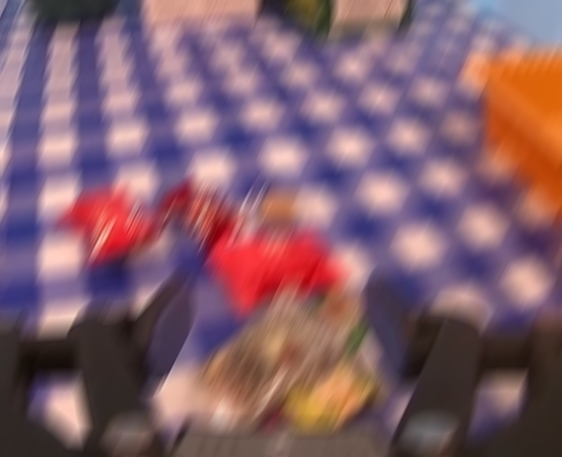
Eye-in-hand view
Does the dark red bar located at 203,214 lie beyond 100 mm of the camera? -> Yes.
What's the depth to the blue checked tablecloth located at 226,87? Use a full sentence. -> The camera sees the blue checked tablecloth located at 226,87 at a depth of 436 mm.
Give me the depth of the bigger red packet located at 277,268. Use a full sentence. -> In camera coordinates, the bigger red packet located at 277,268 has a depth of 279 mm.
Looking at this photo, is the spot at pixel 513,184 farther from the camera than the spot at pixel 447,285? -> Yes.
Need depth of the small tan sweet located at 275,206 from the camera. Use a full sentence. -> In camera coordinates, the small tan sweet located at 275,206 has a depth of 326 mm.
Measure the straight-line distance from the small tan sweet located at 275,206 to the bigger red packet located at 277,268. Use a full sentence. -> A straight line from the small tan sweet located at 275,206 to the bigger red packet located at 277,268 would be 59 mm long.
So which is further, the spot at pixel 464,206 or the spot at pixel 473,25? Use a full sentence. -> From the camera's viewpoint, the farther of the spot at pixel 464,206 and the spot at pixel 473,25 is the spot at pixel 473,25.
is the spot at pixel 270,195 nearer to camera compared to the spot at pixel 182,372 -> No.
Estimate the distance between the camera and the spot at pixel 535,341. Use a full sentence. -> The spot at pixel 535,341 lies at roughly 84 mm from the camera.
